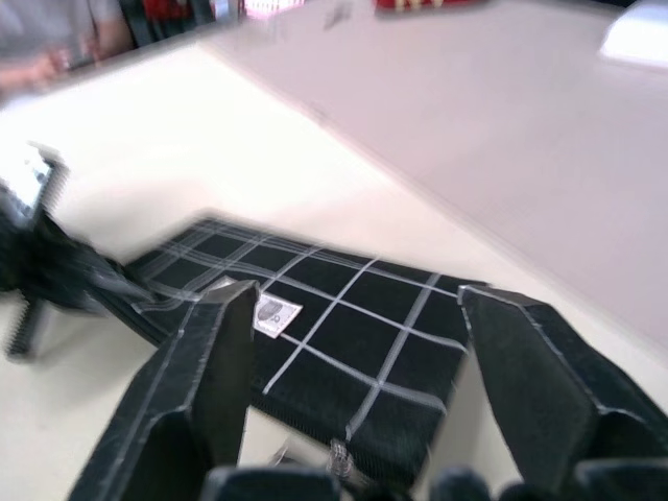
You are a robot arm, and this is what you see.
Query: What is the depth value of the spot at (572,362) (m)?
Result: The scene depth at the spot at (572,362) is 0.065 metres.
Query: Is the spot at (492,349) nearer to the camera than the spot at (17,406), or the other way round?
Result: Of the spot at (17,406) and the spot at (492,349), the shallower in depth is the spot at (492,349).
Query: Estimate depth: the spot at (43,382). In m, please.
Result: Along the camera's viewing axis, the spot at (43,382) is 0.228 metres out.
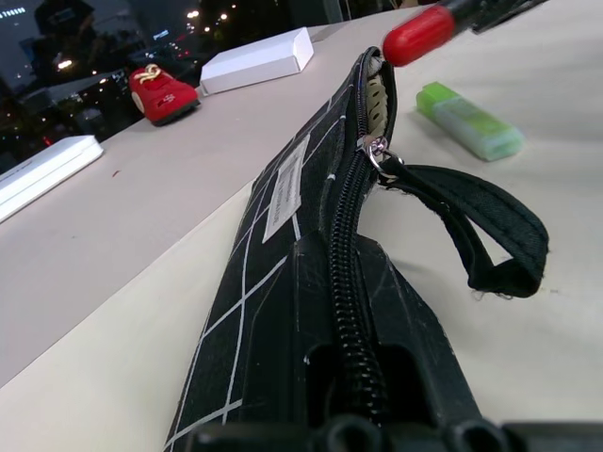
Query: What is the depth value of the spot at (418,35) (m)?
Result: The scene depth at the spot at (418,35) is 0.148 metres.
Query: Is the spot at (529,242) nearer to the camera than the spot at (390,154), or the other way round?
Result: Of the spot at (390,154) and the spot at (529,242), the shallower in depth is the spot at (529,242).
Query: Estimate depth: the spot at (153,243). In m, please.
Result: Along the camera's viewing axis, the spot at (153,243) is 0.275 metres out.
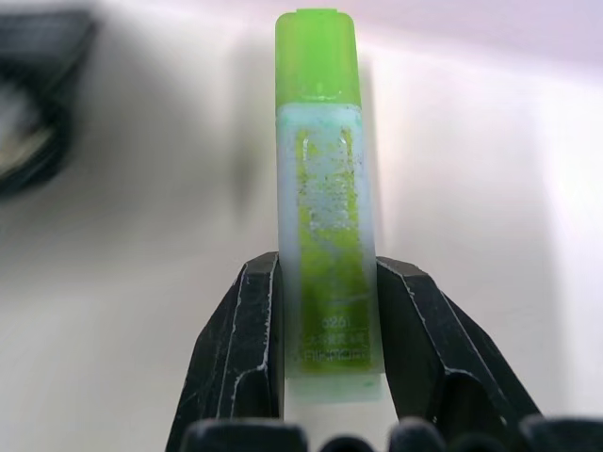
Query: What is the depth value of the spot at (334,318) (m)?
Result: The scene depth at the spot at (334,318) is 0.083 metres.
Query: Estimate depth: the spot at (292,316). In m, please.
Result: Along the camera's viewing axis, the spot at (292,316) is 0.085 metres out.
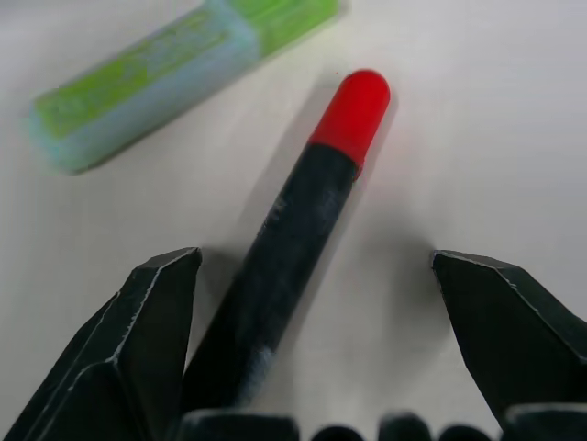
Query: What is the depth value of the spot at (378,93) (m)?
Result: The scene depth at the spot at (378,93) is 0.107 metres.
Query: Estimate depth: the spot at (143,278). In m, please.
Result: Along the camera's viewing axis, the spot at (143,278) is 0.071 metres out.
